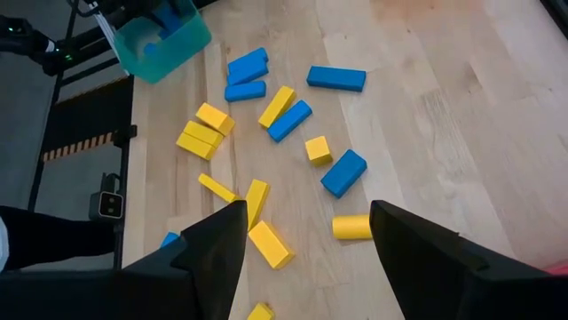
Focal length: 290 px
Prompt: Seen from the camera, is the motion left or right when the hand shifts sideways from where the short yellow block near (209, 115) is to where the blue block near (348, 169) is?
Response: Right

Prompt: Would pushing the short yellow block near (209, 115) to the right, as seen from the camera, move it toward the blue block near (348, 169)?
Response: Yes

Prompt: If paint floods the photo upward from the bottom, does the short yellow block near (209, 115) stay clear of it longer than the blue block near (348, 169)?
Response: Yes

